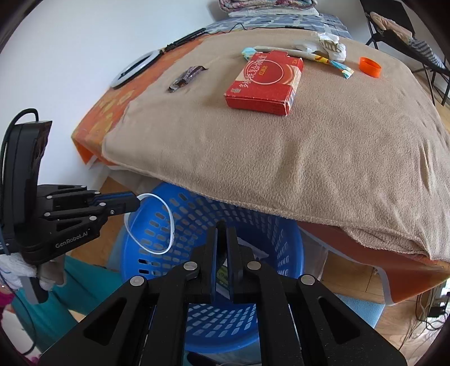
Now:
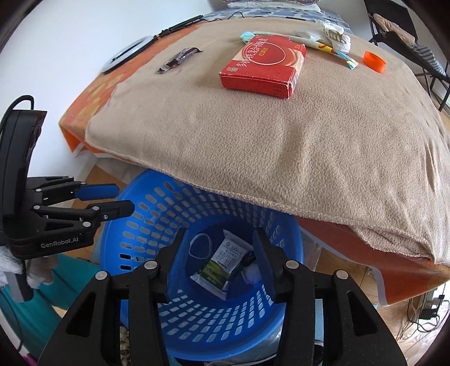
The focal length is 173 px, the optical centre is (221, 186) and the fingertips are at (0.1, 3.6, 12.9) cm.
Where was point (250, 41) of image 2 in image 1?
[251, 59]
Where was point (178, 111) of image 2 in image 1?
[189, 131]
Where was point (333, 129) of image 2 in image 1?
[326, 141]
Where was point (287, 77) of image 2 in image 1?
[284, 96]
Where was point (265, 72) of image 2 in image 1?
[265, 92]
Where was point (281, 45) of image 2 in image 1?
[280, 62]
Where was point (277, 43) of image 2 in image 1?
[275, 59]
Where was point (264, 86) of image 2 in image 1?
[264, 105]
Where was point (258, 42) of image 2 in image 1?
[258, 60]
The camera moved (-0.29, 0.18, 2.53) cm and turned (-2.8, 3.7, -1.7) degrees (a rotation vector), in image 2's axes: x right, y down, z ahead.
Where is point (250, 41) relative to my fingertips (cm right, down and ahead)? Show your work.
In image 1: (251, 59)
Lens distortion: too large to triangulate
Depth ~ 17.7 cm
Right of the camera ~ 4.1 cm
Down from the camera ~ -20.4 cm
From the fingertips = (right, down, depth) - fingertips = (4.1, -20.4, 17.7) - (0.1, 3.6, 12.9) = (4.0, -24.0, 4.8) cm
Between the fingers? no
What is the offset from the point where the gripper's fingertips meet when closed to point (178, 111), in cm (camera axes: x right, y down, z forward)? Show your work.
In image 1: (189, 131)
Lens distortion: small
Corrected for the turn = (189, 131) rotated by (2.8, -3.7, 1.7) degrees = (178, 120)
Disparity in y = 120 - 111 = 9 px, too small to triangulate
Depth ~ 17.3 cm
Right of the camera ~ -4.8 cm
Down from the camera ~ -8.3 cm
From the fingertips = (right, down, depth) - fingertips = (-4.8, -8.3, 17.3) - (0.1, 3.6, 12.9) = (-4.9, -11.9, 4.4) cm
Between the fingers? no
